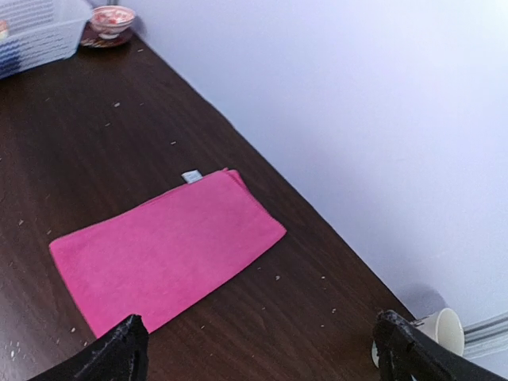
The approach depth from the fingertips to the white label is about 33.0 cm.
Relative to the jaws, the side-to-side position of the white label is 10.8 cm left.
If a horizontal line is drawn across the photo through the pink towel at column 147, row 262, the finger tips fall below it.
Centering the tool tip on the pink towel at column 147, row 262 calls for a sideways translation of 14.0 cm left.
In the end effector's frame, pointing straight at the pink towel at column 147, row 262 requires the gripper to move down.
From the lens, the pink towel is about 30.7 cm away.
